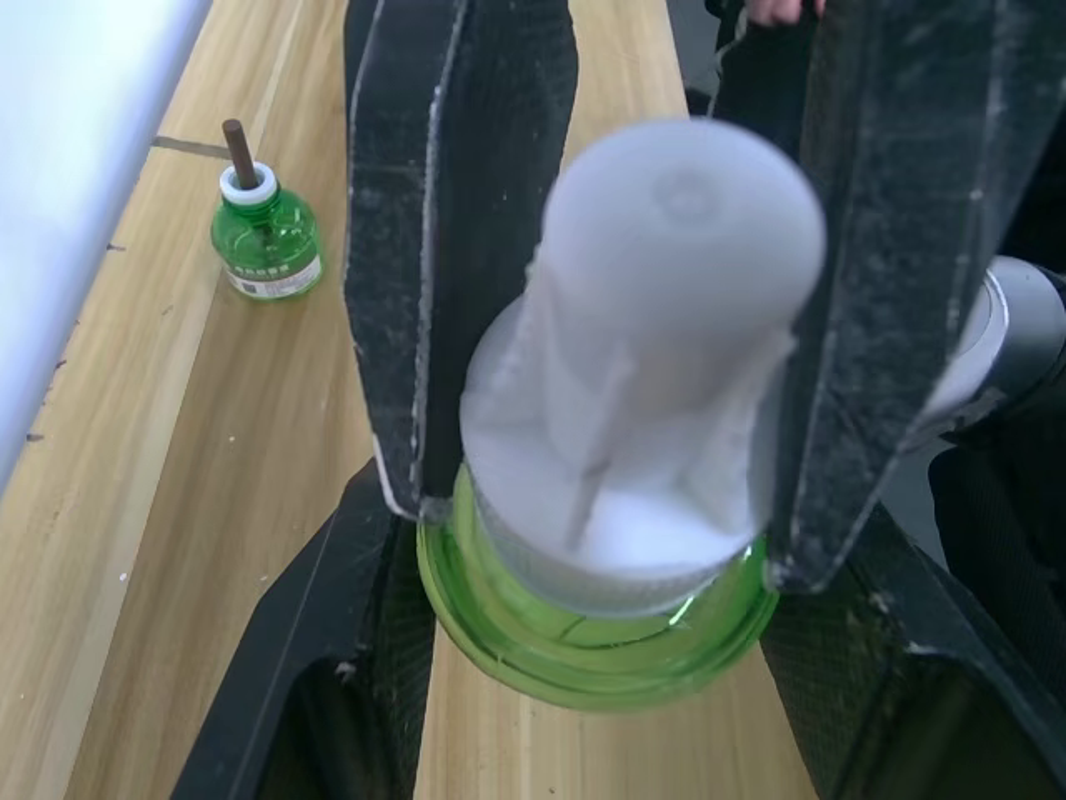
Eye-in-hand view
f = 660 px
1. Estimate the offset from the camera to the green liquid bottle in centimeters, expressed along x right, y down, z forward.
(-11.0, -6.8, 26.8)
